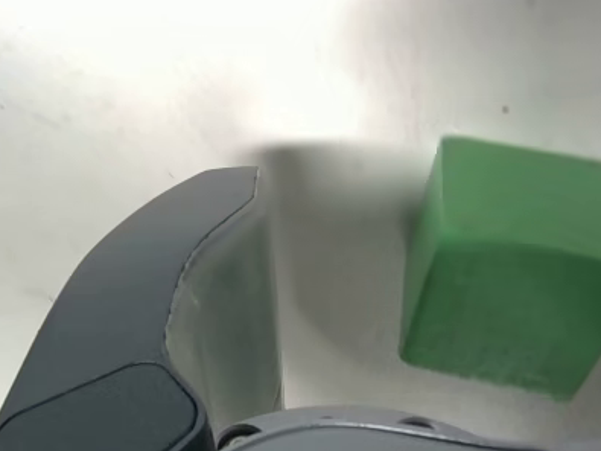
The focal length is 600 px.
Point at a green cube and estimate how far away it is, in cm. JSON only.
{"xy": [524, 261], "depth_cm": 11.2}
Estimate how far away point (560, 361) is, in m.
0.123
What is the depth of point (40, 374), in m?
0.076
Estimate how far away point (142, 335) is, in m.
0.080
